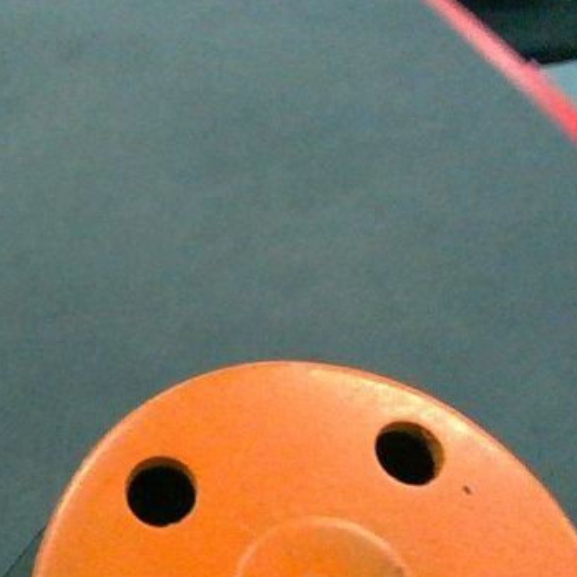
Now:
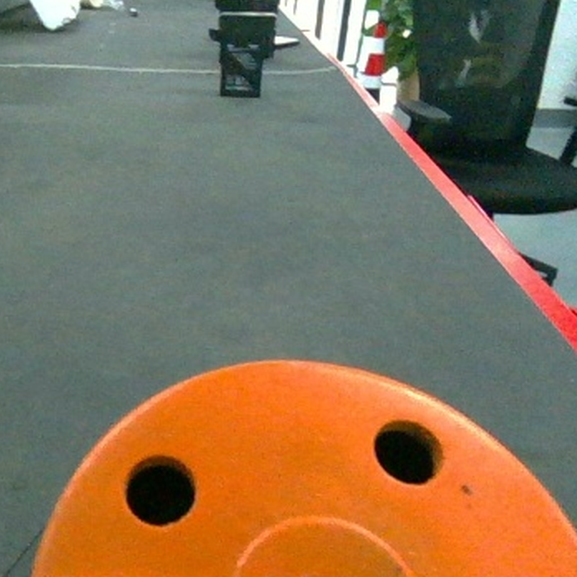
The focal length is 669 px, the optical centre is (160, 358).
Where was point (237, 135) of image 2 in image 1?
[239, 10]
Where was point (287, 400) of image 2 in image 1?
moved
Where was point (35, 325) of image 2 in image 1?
[47, 295]
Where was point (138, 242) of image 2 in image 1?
[150, 166]
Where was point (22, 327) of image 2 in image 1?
[31, 299]
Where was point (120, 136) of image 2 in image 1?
[101, 26]
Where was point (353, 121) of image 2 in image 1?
out of view
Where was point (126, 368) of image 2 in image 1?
[170, 345]
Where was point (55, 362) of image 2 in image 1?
[81, 345]
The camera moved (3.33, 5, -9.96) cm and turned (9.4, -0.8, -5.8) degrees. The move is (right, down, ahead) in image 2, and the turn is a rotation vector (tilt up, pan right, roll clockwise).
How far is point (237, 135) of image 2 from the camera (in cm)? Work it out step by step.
Match in image 1: (239, 10)
Lens distortion: small
With the camera's turn undone = (239, 10) rotated by (-9.4, 0.8, 5.8) degrees = (270, 148)
Shift in x = 270 - 237 = 33 px
Pixels from centre = 270 - 160 = 110 px
Depth = (focal length * move right - pixels from centre * move ahead) / shift = (669 * 3.33 - 110 * (-9.96)) / 33 = (2227.77 - (-1095.6)) / 33 = 3323.37 / 33 = 100.7 cm
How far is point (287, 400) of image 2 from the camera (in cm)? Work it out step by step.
Match in image 1: it moved, so can't triangulate
Depth by eye: about 8.2 cm
